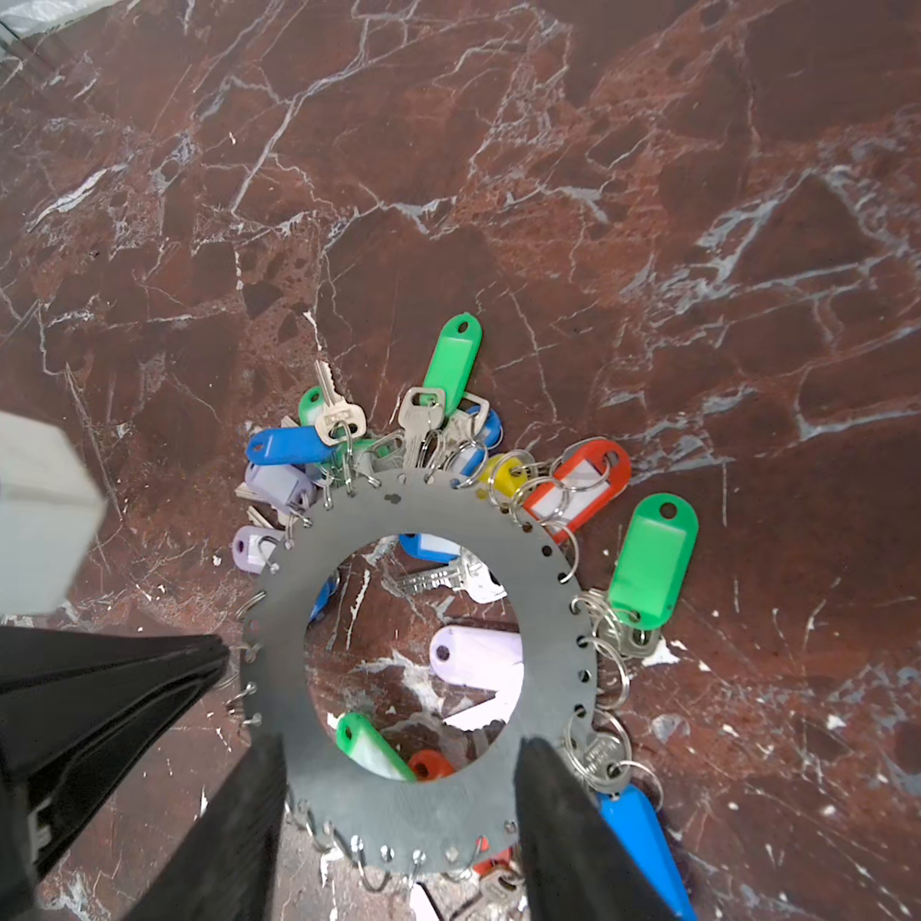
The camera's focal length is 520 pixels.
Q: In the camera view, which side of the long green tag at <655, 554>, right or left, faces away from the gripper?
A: right
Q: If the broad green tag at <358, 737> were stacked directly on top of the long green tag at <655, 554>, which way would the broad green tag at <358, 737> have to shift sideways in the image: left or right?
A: right
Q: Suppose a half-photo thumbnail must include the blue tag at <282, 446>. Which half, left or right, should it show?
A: left
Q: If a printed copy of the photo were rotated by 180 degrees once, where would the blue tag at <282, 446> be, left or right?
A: right
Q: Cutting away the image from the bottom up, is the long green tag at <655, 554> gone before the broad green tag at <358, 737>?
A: no
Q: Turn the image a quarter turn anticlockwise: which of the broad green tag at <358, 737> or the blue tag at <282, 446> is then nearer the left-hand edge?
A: the blue tag
